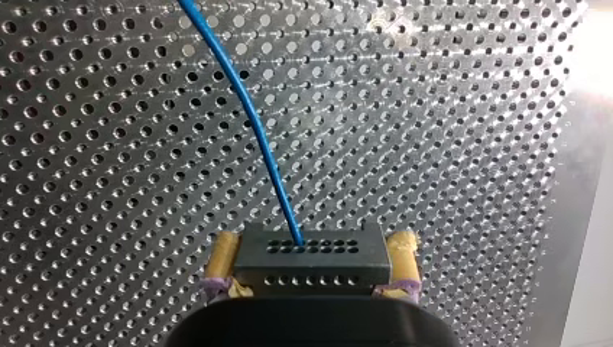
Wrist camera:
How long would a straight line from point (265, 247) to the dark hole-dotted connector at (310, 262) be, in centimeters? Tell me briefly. The distance from point (265, 247) to the dark hole-dotted connector at (310, 262) is 1.5 centimeters.
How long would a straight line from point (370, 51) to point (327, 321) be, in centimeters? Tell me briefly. The distance from point (370, 51) to point (327, 321) is 31.4 centimeters.
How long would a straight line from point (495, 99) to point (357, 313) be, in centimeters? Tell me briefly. The distance from point (495, 99) to point (357, 313) is 36.6 centimeters.
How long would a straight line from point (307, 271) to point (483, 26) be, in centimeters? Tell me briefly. The distance from point (307, 271) to point (483, 26) is 33.2 centimeters.
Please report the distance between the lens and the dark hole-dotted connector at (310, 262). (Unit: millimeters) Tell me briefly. The z-distance from the camera to the dark hole-dotted connector at (310, 262) is 115 millimeters.
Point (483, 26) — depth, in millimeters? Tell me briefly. Point (483, 26) appears at a camera distance of 368 millimeters.
